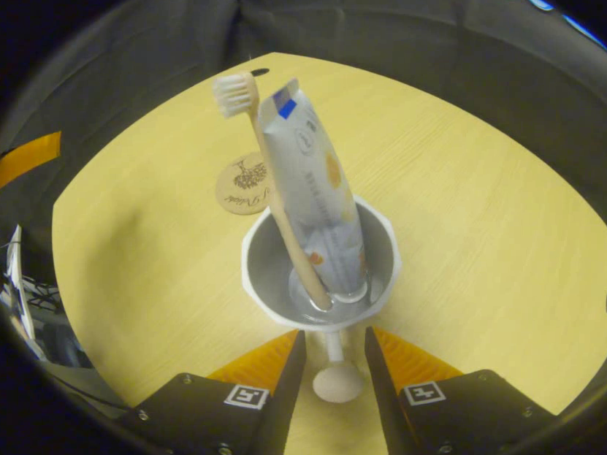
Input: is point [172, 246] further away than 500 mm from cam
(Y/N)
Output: N
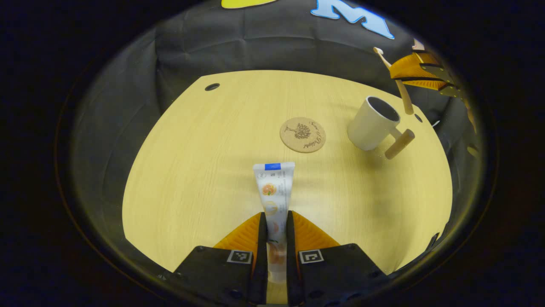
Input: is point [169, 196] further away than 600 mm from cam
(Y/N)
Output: N
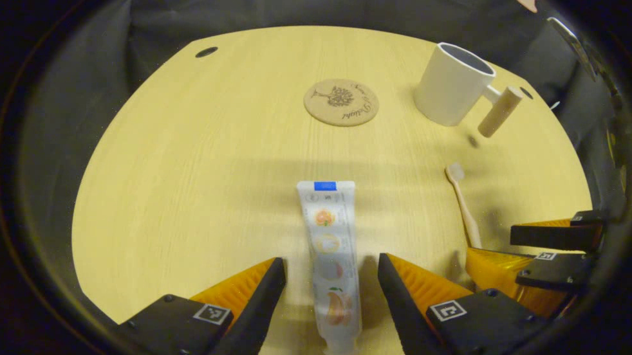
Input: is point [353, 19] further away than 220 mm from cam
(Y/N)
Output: Y
